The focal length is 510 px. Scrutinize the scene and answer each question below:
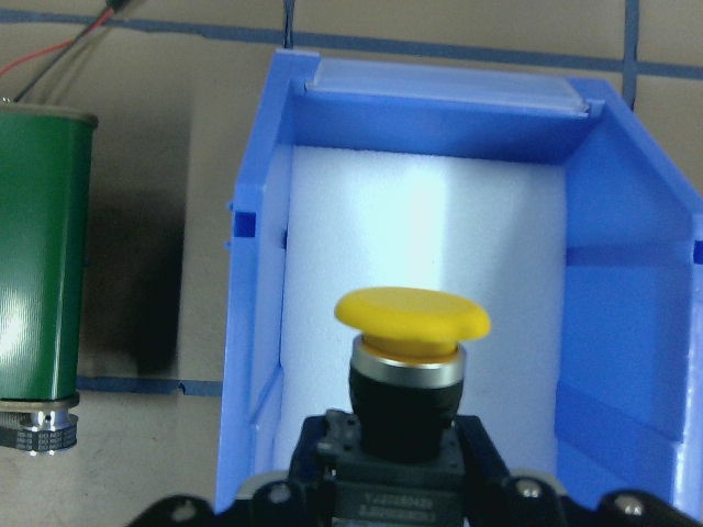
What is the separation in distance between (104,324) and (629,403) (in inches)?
12.35

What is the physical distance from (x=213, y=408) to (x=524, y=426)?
0.661 feet

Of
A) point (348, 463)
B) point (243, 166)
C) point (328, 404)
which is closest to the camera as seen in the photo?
point (348, 463)

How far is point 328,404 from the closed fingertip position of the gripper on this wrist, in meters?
0.157

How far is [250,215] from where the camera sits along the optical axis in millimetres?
204

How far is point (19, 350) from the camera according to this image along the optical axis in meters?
0.264

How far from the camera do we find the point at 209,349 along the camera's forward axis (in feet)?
1.116

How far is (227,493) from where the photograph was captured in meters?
0.204

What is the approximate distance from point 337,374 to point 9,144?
0.221 meters

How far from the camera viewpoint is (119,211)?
1.106 ft

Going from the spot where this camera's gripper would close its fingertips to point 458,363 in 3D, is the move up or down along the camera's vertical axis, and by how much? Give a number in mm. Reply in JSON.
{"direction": "up", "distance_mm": 31}

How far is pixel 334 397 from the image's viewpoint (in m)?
0.313

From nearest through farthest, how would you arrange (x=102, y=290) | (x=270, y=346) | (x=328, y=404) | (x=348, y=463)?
(x=348, y=463) < (x=270, y=346) < (x=328, y=404) < (x=102, y=290)

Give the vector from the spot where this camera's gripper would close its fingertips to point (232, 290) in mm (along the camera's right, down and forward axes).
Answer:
(-60, -47, 43)

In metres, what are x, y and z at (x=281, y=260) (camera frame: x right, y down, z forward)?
(-0.041, -0.002, 0.294)

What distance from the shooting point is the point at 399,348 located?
5.30 inches

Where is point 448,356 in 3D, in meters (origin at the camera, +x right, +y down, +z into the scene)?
(0.025, 0.025, 0.135)

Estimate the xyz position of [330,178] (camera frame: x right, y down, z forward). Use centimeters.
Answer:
(-1.5, -5.3, 31.5)

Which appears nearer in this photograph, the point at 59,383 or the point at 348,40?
the point at 59,383

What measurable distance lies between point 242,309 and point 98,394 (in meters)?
0.195

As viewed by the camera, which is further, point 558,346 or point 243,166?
point 558,346

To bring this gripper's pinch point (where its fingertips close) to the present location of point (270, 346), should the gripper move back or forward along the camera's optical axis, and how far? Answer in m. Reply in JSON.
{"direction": "forward", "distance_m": 0.102}

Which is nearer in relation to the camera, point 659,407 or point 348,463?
point 348,463

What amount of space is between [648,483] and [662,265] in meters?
0.102

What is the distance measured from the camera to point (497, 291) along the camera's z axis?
320mm

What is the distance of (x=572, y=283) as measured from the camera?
0.312 m

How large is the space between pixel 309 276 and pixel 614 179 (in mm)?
180
